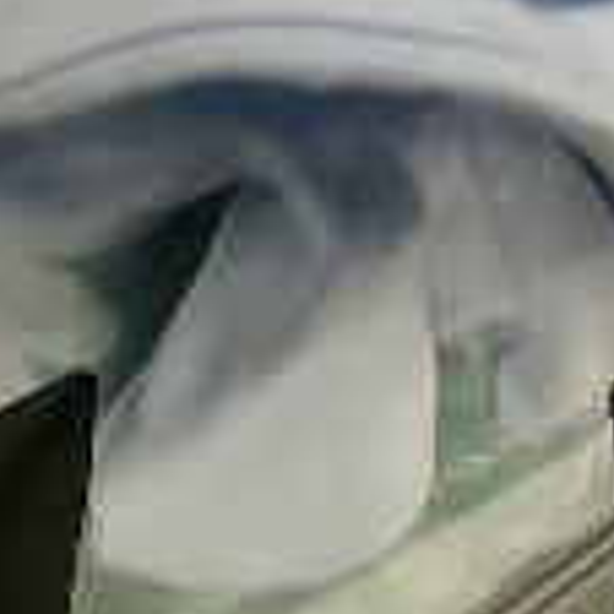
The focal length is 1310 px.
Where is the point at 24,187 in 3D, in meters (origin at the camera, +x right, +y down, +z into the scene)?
(-0.043, -0.018, 0.202)

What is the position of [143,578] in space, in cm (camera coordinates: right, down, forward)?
(-3.3, 5.6, 27.5)

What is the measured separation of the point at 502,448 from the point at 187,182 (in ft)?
0.624

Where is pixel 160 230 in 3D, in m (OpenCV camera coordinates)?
(-0.026, -0.014, 0.234)

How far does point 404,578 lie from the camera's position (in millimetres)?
375

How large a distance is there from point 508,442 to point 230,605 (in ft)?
0.372

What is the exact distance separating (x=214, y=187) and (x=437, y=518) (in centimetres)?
17.2

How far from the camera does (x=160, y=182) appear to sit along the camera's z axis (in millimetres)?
221

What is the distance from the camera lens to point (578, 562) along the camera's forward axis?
1.580 feet

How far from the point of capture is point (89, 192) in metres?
0.212

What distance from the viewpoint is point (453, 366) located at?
340mm

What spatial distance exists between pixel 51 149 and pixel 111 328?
0.047m

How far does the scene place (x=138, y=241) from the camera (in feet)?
0.760

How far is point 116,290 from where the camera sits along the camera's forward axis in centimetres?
23.3

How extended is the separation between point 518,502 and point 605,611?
0.432 feet

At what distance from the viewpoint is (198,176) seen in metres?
0.225

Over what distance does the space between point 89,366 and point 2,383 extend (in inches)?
0.76

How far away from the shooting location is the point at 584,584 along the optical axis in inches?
19.33
